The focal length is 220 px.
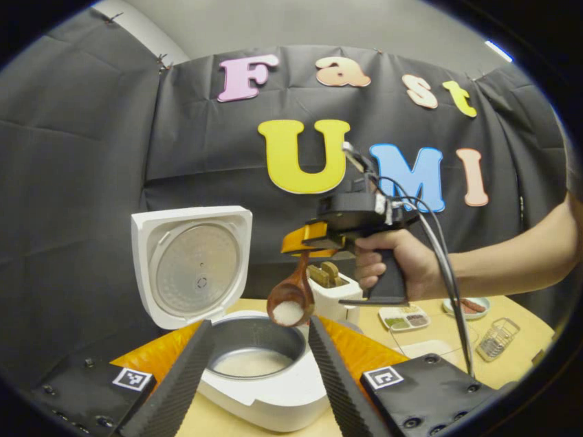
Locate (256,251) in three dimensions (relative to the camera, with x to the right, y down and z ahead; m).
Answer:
(-0.134, 0.145, 0.823)

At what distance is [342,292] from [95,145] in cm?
98.5

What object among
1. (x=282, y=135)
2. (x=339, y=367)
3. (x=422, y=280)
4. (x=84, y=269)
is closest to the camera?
(x=339, y=367)

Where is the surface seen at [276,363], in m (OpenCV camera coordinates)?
(-0.021, 0.390, 0.414)

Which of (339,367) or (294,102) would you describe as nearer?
(339,367)

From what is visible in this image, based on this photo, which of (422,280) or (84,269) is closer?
(422,280)

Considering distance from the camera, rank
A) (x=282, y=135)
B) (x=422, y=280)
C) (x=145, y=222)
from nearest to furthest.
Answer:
(x=422, y=280) → (x=145, y=222) → (x=282, y=135)

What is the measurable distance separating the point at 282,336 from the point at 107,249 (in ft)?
2.17

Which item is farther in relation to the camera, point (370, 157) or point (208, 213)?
point (370, 157)

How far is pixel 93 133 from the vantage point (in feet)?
1.56

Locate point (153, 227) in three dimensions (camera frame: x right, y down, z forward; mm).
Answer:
(-191, 12, 262)

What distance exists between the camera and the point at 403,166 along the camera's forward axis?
31.73 inches

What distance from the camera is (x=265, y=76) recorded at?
79.0cm

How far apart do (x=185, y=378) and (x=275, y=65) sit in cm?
115.4

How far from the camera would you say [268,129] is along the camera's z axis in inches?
30.72

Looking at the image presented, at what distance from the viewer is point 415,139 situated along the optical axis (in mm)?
798

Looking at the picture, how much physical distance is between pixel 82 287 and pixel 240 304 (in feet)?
2.02

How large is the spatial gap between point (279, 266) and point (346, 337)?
745 millimetres

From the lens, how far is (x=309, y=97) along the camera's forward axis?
79.1 centimetres

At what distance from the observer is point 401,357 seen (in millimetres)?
79

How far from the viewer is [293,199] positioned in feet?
2.67

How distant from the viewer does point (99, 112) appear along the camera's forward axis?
0.47m

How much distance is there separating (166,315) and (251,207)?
1.822 ft
